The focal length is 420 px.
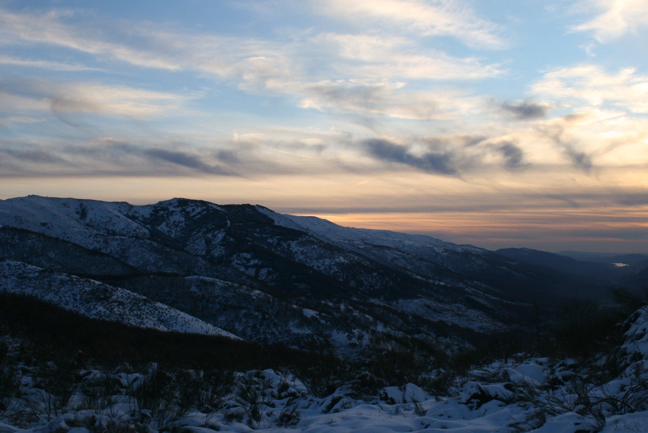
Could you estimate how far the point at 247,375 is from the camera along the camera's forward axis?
11.7 meters

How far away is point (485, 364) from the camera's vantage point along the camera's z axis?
12601mm

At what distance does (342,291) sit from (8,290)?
46981 mm

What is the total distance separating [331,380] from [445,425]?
214 inches

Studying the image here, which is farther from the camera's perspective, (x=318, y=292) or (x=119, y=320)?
(x=318, y=292)

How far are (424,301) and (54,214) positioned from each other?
68891mm

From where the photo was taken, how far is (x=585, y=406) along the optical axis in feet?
17.4

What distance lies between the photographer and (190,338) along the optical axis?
87.5 ft

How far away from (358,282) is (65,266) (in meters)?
46.5

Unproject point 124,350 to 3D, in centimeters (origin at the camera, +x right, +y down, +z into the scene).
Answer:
(-763, 519, 1642)

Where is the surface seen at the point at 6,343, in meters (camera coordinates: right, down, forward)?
(-8.25, 3.34, 11.30)

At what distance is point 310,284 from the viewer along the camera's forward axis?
69.6m

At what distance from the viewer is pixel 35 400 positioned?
706cm

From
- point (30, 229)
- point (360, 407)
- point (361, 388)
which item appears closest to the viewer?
point (360, 407)

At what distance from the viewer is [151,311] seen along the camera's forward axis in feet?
105

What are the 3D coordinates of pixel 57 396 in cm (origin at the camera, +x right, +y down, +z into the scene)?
(-455, 309, 737)

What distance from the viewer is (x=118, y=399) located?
307 inches

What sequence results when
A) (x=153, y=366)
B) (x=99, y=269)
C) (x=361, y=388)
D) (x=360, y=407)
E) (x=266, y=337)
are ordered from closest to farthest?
(x=360, y=407) → (x=361, y=388) → (x=153, y=366) → (x=266, y=337) → (x=99, y=269)

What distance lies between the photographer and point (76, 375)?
954 centimetres

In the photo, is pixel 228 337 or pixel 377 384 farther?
pixel 228 337

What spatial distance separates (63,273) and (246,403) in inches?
1286

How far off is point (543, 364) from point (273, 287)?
187 ft

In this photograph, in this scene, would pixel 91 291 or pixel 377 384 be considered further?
pixel 91 291
